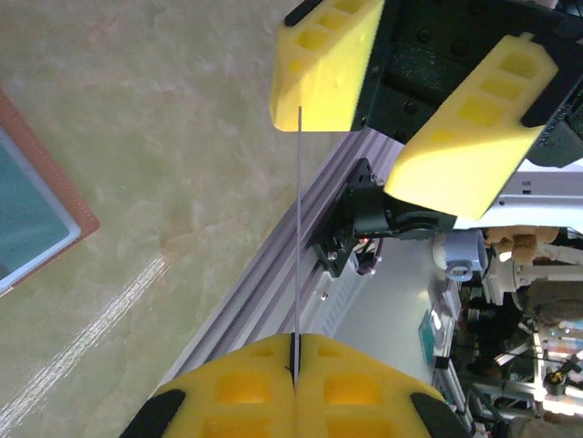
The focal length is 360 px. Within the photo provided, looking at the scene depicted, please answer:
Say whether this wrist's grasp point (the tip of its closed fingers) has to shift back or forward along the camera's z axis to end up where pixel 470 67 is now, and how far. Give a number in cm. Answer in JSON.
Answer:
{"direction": "forward", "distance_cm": 4.8}

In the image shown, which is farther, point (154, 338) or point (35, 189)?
point (154, 338)

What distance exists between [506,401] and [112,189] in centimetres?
381.8

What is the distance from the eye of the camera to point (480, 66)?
109mm

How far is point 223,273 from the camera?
12.49 inches

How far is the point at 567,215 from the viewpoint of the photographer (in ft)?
1.176

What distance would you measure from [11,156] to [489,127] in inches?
8.94

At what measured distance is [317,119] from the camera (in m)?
0.137

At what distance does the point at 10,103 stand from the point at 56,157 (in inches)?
1.40

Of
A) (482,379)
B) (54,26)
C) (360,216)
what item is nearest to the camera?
(54,26)

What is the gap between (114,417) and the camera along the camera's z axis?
0.231 metres

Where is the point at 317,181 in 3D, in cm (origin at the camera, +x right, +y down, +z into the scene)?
(3.3, -4.8, 45.6)

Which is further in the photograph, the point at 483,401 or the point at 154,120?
the point at 483,401

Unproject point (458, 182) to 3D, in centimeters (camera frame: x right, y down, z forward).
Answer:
(4.9, -1.1, 10.4)

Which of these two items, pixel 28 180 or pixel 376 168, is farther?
pixel 376 168

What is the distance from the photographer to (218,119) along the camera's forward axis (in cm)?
32.8

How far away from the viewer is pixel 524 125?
97 mm

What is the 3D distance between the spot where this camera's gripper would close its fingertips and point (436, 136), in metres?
0.066

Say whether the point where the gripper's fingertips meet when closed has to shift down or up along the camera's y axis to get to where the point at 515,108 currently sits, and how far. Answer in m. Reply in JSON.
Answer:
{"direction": "up", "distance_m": 0.061}

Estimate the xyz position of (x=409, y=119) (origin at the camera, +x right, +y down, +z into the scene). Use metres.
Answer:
(0.056, -0.047, 0.169)

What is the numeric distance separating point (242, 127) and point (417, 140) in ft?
0.902

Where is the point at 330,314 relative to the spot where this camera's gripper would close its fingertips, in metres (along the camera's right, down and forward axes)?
(0.048, 0.091, 0.356)

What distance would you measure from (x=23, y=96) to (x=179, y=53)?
0.131 metres

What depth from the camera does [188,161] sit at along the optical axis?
29.7 cm

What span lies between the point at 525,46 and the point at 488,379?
351.7 centimetres

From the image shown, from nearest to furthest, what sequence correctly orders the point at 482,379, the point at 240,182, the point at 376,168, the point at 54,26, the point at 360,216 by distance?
1. the point at 54,26
2. the point at 240,182
3. the point at 360,216
4. the point at 376,168
5. the point at 482,379

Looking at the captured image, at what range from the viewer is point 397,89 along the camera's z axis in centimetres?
16.6
